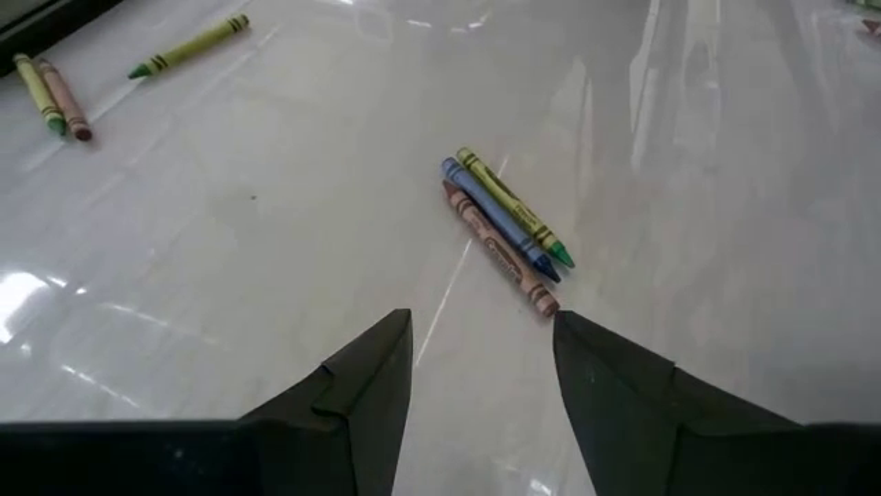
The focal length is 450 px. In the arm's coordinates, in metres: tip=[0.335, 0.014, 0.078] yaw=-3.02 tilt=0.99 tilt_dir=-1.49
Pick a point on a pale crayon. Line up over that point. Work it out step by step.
Pale crayon: pixel (41, 95)
Where the gripper would land: (458, 426)
Offset right in the picture ~ -0.247 m
Offset up in the picture ~ 0.183 m
Picture right, in the arm's axes = (cos(yaw), sin(yaw)) = (cos(-3.02), sin(-3.02)) = (-0.993, -0.121)
Picture up, in the arm's axes = (-sin(yaw), cos(yaw)) = (0.121, -0.993)
Move = offset right * picture right + offset up * picture up = -0.247 * (-0.993, -0.121) + 0.183 * (0.121, -0.993) = (0.267, -0.152) m
Target = tip + move = (0.335, 0.014) + (0.267, -0.152) = (0.602, -0.138) m
Distance to move = sqrt(0.267**2 + (-0.152)**2) = 0.307 m
Lined up to begin with (within 0.02 m)? 0.307 >= 0.02, so no
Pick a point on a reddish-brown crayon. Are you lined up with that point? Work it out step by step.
Reddish-brown crayon: pixel (512, 263)
Where the gripper would land: (458, 426)
Offset right in the picture ~ 0.027 m
Offset up in the picture ~ 0.072 m
Picture right, in the arm's axes = (cos(yaw), sin(yaw)) = (cos(-3.02), sin(-3.02)) = (-0.993, -0.121)
Picture up, in the arm's axes = (-sin(yaw), cos(yaw)) = (0.121, -0.993)
Move = offset right * picture right + offset up * picture up = 0.027 * (-0.993, -0.121) + 0.072 * (0.121, -0.993) = (-0.018, -0.075) m
Target = tip + move = (0.335, 0.014) + (-0.018, -0.075) = (0.317, -0.061) m
Distance to move = sqrt((-0.018)**2 + (-0.075)**2) = 0.077 m
Lined up (within 0.02 m)? 0.077 >= 0.02, so no
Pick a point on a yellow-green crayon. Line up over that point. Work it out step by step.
Yellow-green crayon: pixel (527, 219)
Where the gripper would land: (458, 426)
Offset right in the picture ~ 0.036 m
Offset up in the picture ~ 0.098 m
Picture right, in the arm's axes = (cos(yaw), sin(yaw)) = (cos(-3.02), sin(-3.02)) = (-0.993, -0.121)
Picture up, in the arm's axes = (-sin(yaw), cos(yaw)) = (0.121, -0.993)
Move = offset right * picture right + offset up * picture up = 0.036 * (-0.993, -0.121) + 0.098 * (0.121, -0.993) = (-0.024, -0.102) m
Target = tip + move = (0.335, 0.014) + (-0.024, -0.102) = (0.311, -0.088) m
Distance to move = sqrt((-0.024)**2 + (-0.102)**2) = 0.105 m
Lined up to begin with (within 0.02 m)? 0.105 >= 0.02, so no
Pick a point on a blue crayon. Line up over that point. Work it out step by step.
Blue crayon: pixel (457, 174)
Where the gripper would land: (458, 426)
Offset right in the picture ~ 0.002 m
Offset up in the picture ~ 0.129 m
Picture right, in the arm's axes = (cos(yaw), sin(yaw)) = (cos(-3.02), sin(-3.02)) = (-0.993, -0.121)
Picture up, in the arm's axes = (-sin(yaw), cos(yaw)) = (0.121, -0.993)
Move = offset right * picture right + offset up * picture up = 0.002 * (-0.993, -0.121) + 0.129 * (0.121, -0.993) = (0.014, -0.128) m
Target = tip + move = (0.335, 0.014) + (0.014, -0.128) = (0.349, -0.114) m
Distance to move = sqrt(0.014**2 + (-0.128)**2) = 0.129 m
Lined up to begin with (within 0.02 m)? 0.129 >= 0.02, so no
